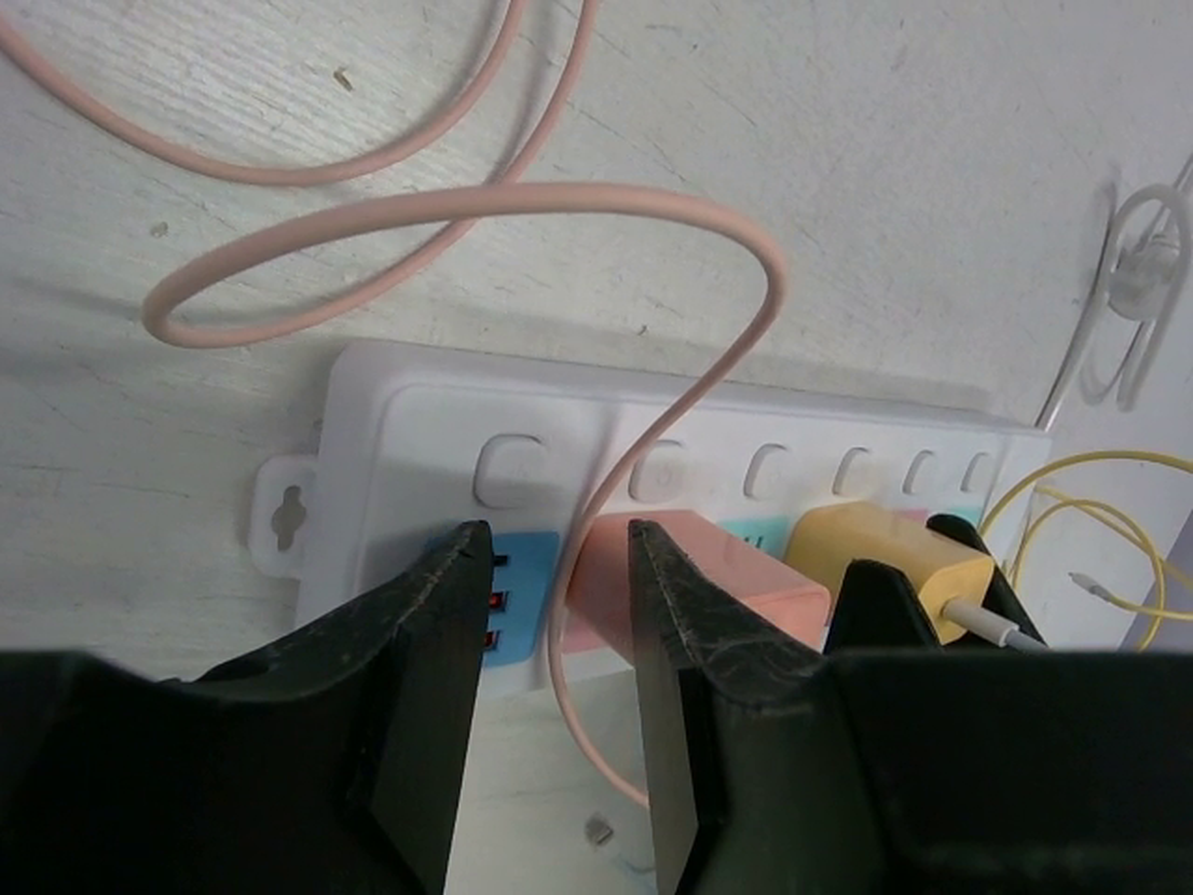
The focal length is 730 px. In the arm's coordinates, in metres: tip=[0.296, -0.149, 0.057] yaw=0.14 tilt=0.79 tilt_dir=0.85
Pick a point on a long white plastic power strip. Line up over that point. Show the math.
Long white plastic power strip: at (440, 437)
Where the gripper would land: (527, 517)
Gap right in the image ≈ -0.018 m
Gap up in the image ≈ 0.023 m
Image right, in the arm's axes = (cos(yaw), sin(yaw)) = (cos(0.14), sin(0.14)) = (0.990, 0.140)
Image up, in the arm's axes = (-sin(yaw), cos(yaw)) = (-0.140, 0.990)
Move = gap right × image right + gap up × image up = -0.018 × (0.990, 0.140) + 0.023 × (-0.140, 0.990) = (-0.021, 0.020) m
New position = tip + move = (0.296, -0.149) + (-0.021, 0.020) = (0.275, -0.129) m
Distance to move = √((-0.021)² + 0.020²) = 0.029 m
Lined up before the move (within 0.02 m)? 0.029 ≥ 0.02, so no
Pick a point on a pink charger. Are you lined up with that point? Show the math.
Pink charger: at (752, 577)
Where the gripper would land: (527, 517)
Gap right in the image ≈ 0.037 m
Gap up in the image ≈ -0.013 m
Image right, in the arm's axes = (cos(yaw), sin(yaw)) = (cos(0.14), sin(0.14)) = (0.990, 0.140)
Image up, in the arm's axes = (-sin(yaw), cos(yaw)) = (-0.140, 0.990)
Move = gap right × image right + gap up × image up = 0.037 × (0.990, 0.140) + (-0.013) × (-0.140, 0.990) = (0.038, -0.008) m
New position = tip + move = (0.296, -0.149) + (0.038, -0.008) = (0.334, -0.157) m
Distance to move = √(0.038² + (-0.008)²) = 0.039 m
Lined up (within 0.02 m)? 0.039 ≥ 0.02, so no
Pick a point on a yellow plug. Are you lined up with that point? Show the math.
Yellow plug: at (834, 536)
Where the gripper would land: (527, 517)
Gap right in the image ≈ 0.096 m
Gap up in the image ≈ -0.031 m
Image right, in the arm's axes = (cos(yaw), sin(yaw)) = (cos(0.14), sin(0.14)) = (0.990, 0.140)
Image up, in the arm's axes = (-sin(yaw), cos(yaw)) = (-0.140, 0.990)
Move = gap right × image right + gap up × image up = 0.096 × (0.990, 0.140) + (-0.031) × (-0.140, 0.990) = (0.099, -0.017) m
New position = tip + move = (0.296, -0.149) + (0.099, -0.017) = (0.395, -0.166) m
Distance to move = √(0.099² + (-0.017)²) = 0.100 m
Lined up (within 0.02 m)? 0.100 ≥ 0.02, so no
